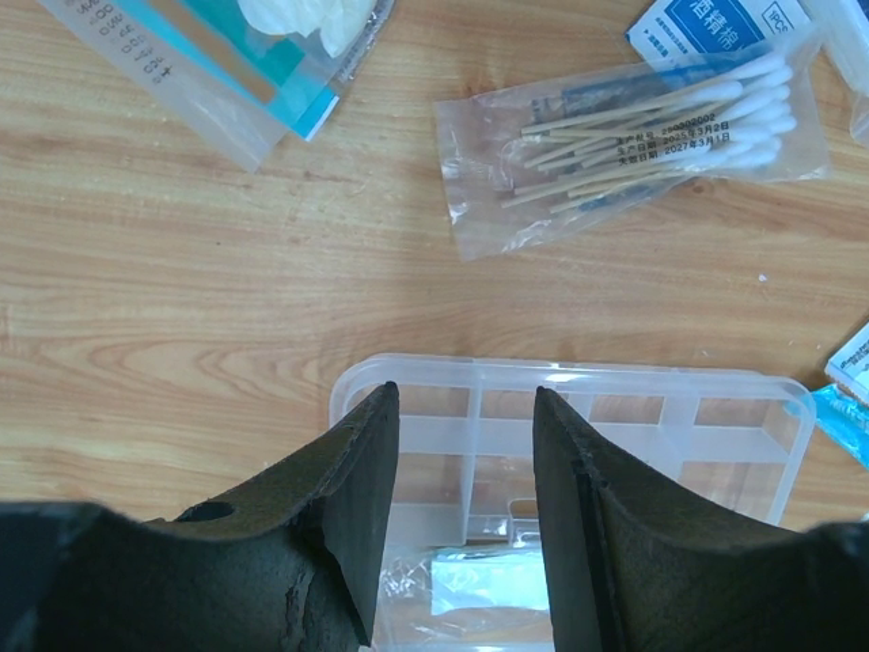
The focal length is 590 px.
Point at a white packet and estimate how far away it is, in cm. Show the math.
Location: (489, 152)
Opposite edges: (445, 183), (816, 108)
Size in the image = √((816 - 445)² + (183 - 108)²) = 379 px
True size ≈ 13.3 cm
Depth = focal length × true size / size in the image = 590 × 13.3 / 379 = 20.7 cm
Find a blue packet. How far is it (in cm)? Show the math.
Location: (853, 424)
Opposite edges: (839, 444), (868, 409)
Size in the image = √((868 - 839)² + (444 - 409)²) = 45 px
True size ≈ 2.1 cm
Depth = focal length × true size / size in the image = 590 × 2.1 / 45 = 27.5 cm
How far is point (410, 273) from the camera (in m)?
0.237
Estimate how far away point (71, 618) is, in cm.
3.1
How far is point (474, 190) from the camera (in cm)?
22.4
